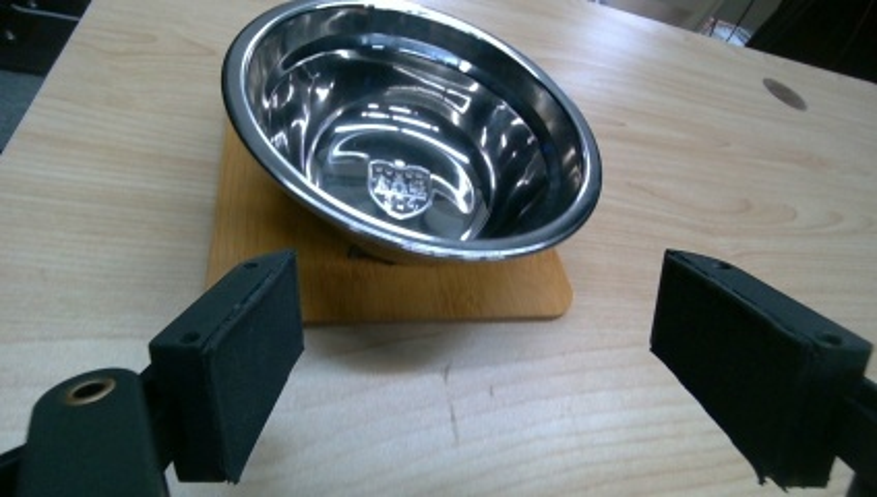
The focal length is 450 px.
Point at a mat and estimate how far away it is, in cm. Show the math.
Position in the image: (435, 290)
Edge pixels: (215, 204), (509, 320)
Size in pixels = sqrt((509 - 215)^2 + (320 - 204)^2) = 316 px
Actual size ≈ 11.8 cm
Depth = focal length * actual size / size in pixels = 450 * 11.8 / 316 = 16.8 cm
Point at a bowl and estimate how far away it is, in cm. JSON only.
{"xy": [414, 125], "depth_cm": 20.8}
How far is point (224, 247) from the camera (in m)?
0.15
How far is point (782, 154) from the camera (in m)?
0.35
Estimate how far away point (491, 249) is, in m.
0.13
